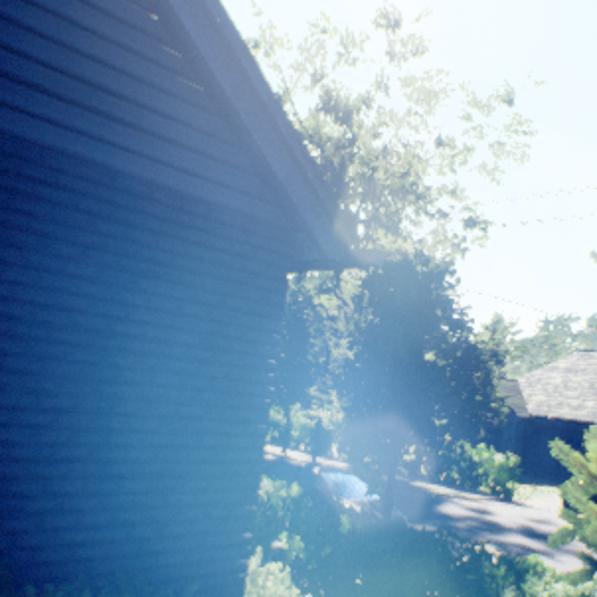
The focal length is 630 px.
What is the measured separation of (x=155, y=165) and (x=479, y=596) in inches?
230

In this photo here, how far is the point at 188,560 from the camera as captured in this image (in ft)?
17.0

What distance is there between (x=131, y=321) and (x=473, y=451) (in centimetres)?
2384

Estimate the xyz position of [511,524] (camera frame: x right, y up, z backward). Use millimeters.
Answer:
(6759, -7153, -18907)

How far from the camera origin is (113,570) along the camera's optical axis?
4.82 meters

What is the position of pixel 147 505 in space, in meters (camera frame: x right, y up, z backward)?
(-1.13, -1.60, -4.99)

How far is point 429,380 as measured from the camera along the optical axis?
1190cm

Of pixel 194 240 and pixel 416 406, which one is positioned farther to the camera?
pixel 416 406

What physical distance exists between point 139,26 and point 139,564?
4.08 m

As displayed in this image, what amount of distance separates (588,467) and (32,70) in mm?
4851

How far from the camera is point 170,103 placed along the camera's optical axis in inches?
205

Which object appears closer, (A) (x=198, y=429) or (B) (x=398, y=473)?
(A) (x=198, y=429)

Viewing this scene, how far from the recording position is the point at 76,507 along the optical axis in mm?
4666

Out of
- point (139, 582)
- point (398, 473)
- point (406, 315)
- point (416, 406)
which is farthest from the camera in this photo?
point (398, 473)

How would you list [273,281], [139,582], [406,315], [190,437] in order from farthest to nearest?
[406,315] > [273,281] > [190,437] > [139,582]

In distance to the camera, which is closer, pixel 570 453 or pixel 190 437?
pixel 570 453

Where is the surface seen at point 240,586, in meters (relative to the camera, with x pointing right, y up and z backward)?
(-0.47, -2.51, -5.49)

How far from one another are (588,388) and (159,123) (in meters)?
34.8

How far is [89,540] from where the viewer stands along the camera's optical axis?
4.72 meters

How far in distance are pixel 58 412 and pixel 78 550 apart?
1011 mm

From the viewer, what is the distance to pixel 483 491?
25.2 m

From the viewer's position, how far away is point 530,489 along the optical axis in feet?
92.5

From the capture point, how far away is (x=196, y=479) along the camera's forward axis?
5.26 metres
